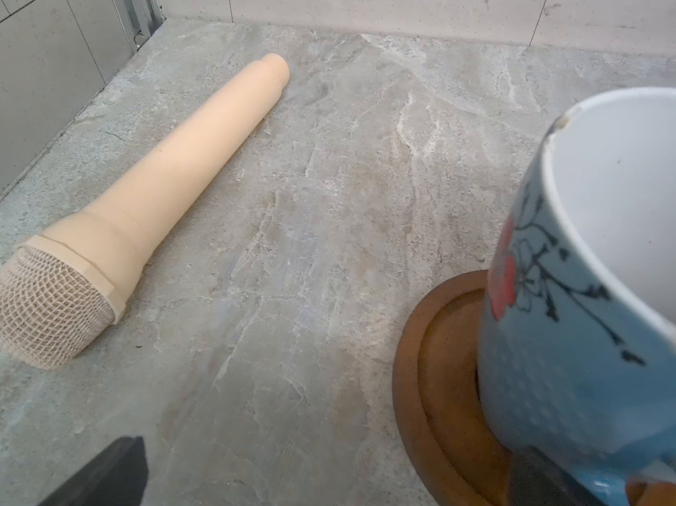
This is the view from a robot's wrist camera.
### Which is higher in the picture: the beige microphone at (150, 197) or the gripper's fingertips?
In the picture, the beige microphone at (150, 197) appears higher than the gripper's fingertips.

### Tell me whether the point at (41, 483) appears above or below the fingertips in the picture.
In the picture, the point at (41, 483) is below the fingertips.

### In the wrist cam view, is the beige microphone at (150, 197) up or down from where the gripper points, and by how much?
About 1.1 centimetres up.

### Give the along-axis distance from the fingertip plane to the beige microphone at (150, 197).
Roughly 11.9 centimetres ahead of the tips.

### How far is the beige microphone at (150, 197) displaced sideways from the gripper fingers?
9.1 centimetres to the left, approximately.

